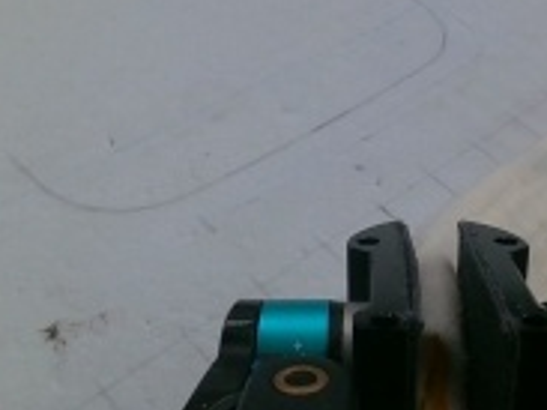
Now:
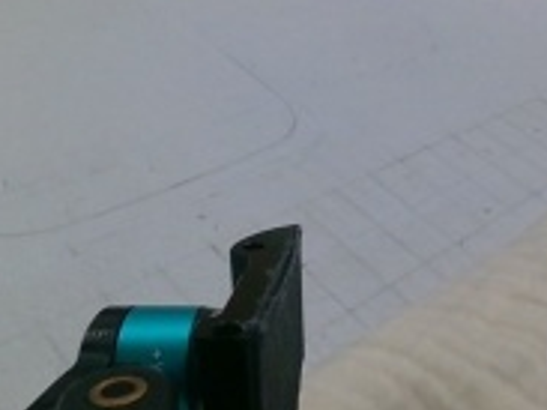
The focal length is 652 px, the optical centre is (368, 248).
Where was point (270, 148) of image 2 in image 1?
[422, 69]
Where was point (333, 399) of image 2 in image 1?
out of view
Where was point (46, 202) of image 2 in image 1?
[165, 162]
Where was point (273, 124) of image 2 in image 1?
[419, 38]
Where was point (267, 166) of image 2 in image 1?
[424, 93]
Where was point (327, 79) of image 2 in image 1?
out of view
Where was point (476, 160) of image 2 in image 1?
out of view
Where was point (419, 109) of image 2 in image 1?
out of view
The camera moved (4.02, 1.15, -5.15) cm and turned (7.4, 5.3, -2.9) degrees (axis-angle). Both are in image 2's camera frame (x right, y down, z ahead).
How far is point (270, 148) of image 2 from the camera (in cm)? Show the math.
In image 1: (422, 69)
Lens distortion: small
Without the rotation = (422, 69) rotated by (-7.4, -5.3, 2.9) degrees = (368, 159)
Parallax in x = 368 − 270 = 98 px
Pixels from centre = 368 − 368 = 0 px
Depth = (focal length × move right − pixels from centre × move ahead) ÷ parallax = (652 × 4.02 − 0 × (-5.15)) ÷ 98 = (2621.04 − 0) ÷ 98 = 2621.04 ÷ 98 = 26.7 cm
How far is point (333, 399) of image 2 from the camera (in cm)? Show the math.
In image 1: out of view, so can't triangulate
Depth ≈ 15.9 cm
